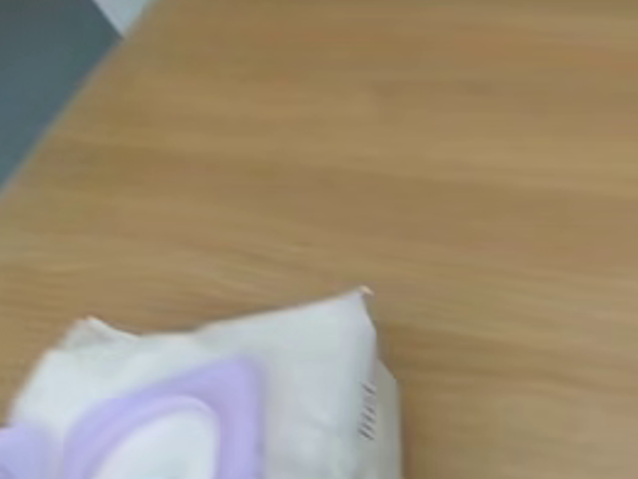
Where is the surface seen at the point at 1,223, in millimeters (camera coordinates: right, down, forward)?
(-146, -6, 474)

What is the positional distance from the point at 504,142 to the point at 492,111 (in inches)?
0.93

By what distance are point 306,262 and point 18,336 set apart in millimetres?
124

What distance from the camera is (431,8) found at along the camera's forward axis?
52.1 cm

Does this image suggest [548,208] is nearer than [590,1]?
Yes

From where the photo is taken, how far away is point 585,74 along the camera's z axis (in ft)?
1.49

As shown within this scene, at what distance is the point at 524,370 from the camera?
0.34 metres

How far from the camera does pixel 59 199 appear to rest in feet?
1.57

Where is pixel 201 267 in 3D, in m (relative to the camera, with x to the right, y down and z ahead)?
(-0.049, 0.013, 0.422)

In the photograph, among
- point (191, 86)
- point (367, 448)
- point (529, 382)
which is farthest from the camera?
point (191, 86)

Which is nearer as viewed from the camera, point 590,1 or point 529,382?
point 529,382

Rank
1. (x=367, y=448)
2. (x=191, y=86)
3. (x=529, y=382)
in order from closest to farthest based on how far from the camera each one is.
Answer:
(x=367, y=448) → (x=529, y=382) → (x=191, y=86)

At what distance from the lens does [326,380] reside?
28.1 centimetres

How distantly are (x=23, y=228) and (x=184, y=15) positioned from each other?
170 millimetres

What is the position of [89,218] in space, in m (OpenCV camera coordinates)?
(-0.103, -0.008, 0.462)

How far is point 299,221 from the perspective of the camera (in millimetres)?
429

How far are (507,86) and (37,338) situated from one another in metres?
0.24

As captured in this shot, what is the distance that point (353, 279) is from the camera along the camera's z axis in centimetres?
39.7

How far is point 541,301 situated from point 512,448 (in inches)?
2.67

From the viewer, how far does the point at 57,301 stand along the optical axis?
1.401 feet

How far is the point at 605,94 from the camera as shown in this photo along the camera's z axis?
0.44 metres
